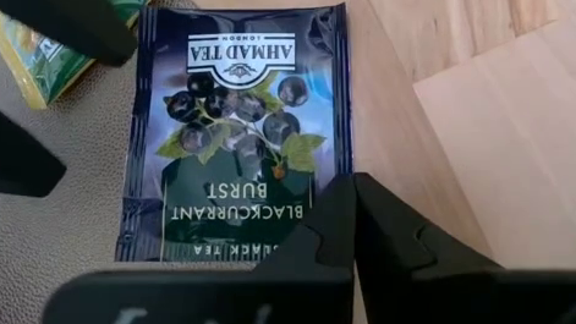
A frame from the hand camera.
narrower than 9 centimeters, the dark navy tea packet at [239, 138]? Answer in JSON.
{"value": true}
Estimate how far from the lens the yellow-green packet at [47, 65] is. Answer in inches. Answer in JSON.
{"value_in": 5.2}
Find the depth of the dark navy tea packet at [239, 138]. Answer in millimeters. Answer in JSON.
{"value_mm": 104}
